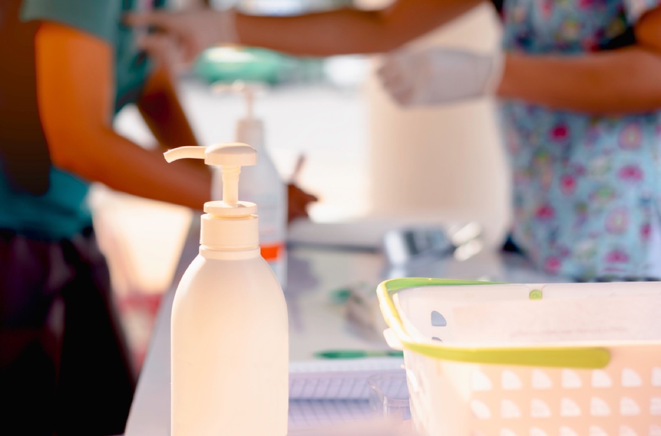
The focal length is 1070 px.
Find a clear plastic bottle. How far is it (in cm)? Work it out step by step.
Position in the image: (261, 185)
Endpoints: (239, 82), (283, 287)
Apparent span = √((283 - 239)² + (287 - 82)²) = 210 px
True span ≈ 20.3 cm
Distance = focal length × true span / apparent span = 1070 × 20.3 / 210 = 103.4 cm
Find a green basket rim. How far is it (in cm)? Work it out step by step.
Position in the image: (483, 353)
Endpoints: (380, 305), (605, 366)
Apparent span = √((605 - 380)² + (366 - 305)²) = 233 px
True span ≈ 14.2 cm
Distance = focal length × true span / apparent span = 1070 × 14.2 / 233 = 65.2 cm
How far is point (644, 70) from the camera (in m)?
1.154
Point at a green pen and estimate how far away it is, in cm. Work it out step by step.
Position in the image: (357, 353)
Endpoints: (314, 354), (403, 353)
Apparent span = √((403 - 314)² + (354 - 353)²) = 89 px
True span ≈ 7.6 cm
Distance = focal length × true span / apparent span = 1070 × 7.6 / 89 = 91.4 cm
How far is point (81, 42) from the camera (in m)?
1.143
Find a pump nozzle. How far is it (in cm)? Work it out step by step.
Position in the image: (222, 159)
Endpoints: (168, 150), (240, 171)
Apparent span = √((240 - 168)² + (171 - 150)²) = 75 px
True span ≈ 5.0 cm
Distance = focal length × true span / apparent span = 1070 × 5.0 / 75 = 71.3 cm
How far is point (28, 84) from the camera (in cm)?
121.1
